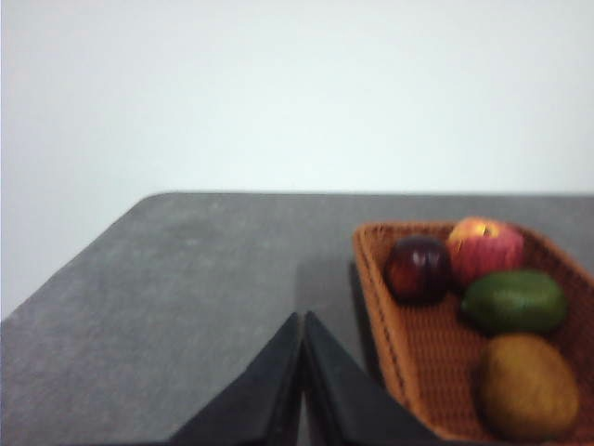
Rotating the image by a full turn, which half holds the brownish-orange fruit located at 528,386, right or left?
[A] left
[B] right
B
Moving the dark purple fruit located at 417,268 and the brownish-orange fruit located at 528,386 only sideways so that one eclipses the other as seen from the camera, which gets eclipsed, the dark purple fruit located at 417,268 or the brownish-orange fruit located at 528,386?
[A] the dark purple fruit
[B] the brownish-orange fruit
A
Suppose the brownish-orange fruit located at 528,386 stays put and the dark purple fruit located at 417,268 is blown away from it. Would the dark purple fruit located at 417,268 drift to the right in the photo?
[A] no
[B] yes
A
If the photo is trimmed a little at a time from the bottom, which of the green fruit located at 515,299 or the brownish-orange fruit located at 528,386 gets cut off first?
[A] the green fruit
[B] the brownish-orange fruit
B
To bring the camera into contact with one of the brownish-orange fruit located at 528,386 or the red fruit located at 484,247, which needs more travel?
[A] the red fruit
[B] the brownish-orange fruit
A
